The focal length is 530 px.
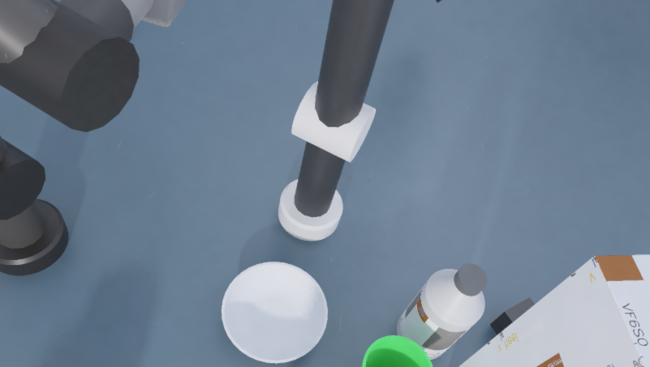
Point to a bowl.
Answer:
(274, 312)

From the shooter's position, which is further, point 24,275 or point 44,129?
point 44,129

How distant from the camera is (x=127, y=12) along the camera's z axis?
15.59 inches

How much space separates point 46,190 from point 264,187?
28.1 cm

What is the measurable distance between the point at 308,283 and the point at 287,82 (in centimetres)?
37.3

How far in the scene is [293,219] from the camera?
680mm

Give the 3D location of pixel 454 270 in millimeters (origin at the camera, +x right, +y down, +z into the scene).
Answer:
(138, 93, 566)

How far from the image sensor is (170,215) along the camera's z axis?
27.23 inches

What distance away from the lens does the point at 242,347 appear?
583 mm

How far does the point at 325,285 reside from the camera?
672mm

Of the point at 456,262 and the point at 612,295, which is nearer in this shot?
the point at 612,295

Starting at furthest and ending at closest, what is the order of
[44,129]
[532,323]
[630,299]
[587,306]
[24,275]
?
[44,129]
[24,275]
[532,323]
[587,306]
[630,299]

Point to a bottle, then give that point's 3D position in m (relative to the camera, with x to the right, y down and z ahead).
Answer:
(445, 309), at (0.124, 0.129, 0.546)

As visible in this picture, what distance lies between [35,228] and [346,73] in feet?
1.286

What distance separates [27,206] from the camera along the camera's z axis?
0.541 metres

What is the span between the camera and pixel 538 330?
17.65 inches

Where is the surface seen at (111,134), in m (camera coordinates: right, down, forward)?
(-0.304, -0.071, 0.752)

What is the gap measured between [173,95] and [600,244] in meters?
0.682

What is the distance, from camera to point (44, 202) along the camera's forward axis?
63.3 centimetres
